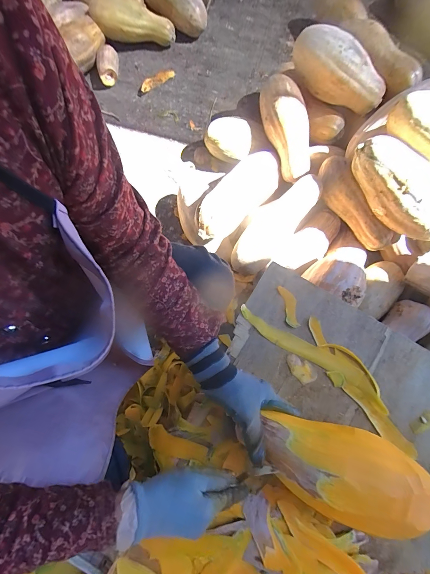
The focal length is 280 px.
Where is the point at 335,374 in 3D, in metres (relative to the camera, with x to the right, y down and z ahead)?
(0.199, 0.146, 0.448)

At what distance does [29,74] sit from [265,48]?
3.675ft

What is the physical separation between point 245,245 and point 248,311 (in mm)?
494

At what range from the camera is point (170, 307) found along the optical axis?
0.35m

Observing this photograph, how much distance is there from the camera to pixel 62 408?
40.9cm

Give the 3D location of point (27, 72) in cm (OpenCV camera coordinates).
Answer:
(-10.0, -11.3, 15.6)

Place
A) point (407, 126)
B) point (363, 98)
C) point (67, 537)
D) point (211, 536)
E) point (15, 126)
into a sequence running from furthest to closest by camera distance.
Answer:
point (363, 98), point (407, 126), point (211, 536), point (67, 537), point (15, 126)

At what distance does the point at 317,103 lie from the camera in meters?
0.79

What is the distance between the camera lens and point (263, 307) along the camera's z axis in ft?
1.58

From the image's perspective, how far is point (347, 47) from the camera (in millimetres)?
664

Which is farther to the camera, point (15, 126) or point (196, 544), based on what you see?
point (196, 544)

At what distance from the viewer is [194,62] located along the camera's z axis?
104.2cm

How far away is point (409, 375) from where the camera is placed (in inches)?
17.82

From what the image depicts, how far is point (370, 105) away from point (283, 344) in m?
0.69

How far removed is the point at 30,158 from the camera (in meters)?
0.17

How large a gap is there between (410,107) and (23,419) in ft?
2.94

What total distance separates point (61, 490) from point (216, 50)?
51.74 inches

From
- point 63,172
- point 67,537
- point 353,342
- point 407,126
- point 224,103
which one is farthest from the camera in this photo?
point 224,103

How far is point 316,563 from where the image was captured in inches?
14.12

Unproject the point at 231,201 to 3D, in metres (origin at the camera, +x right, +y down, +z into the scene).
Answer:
(0.051, -0.266, 0.909)

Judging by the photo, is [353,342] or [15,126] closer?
[15,126]

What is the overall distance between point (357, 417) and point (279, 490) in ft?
0.55

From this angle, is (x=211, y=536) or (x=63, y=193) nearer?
(x=63, y=193)
